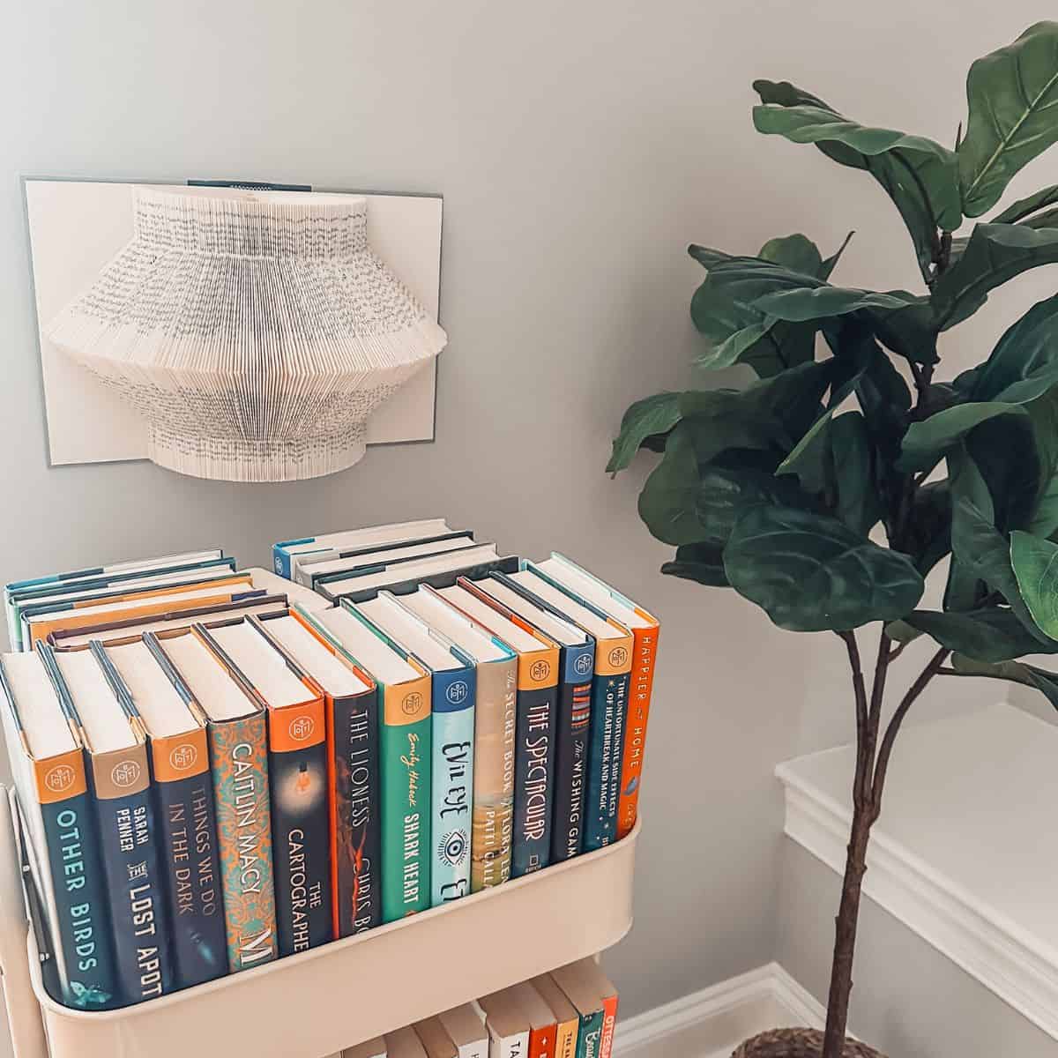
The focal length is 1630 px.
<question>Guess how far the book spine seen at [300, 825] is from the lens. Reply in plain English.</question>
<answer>Looking through the camera, the book spine seen at [300, 825] is about 40.6 inches away.</answer>
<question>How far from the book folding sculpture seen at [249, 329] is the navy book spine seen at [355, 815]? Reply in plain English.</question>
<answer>The distance of the navy book spine seen at [355, 815] from the book folding sculpture seen at [249, 329] is about 13.4 inches.</answer>
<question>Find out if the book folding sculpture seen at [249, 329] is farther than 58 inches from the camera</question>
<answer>no</answer>
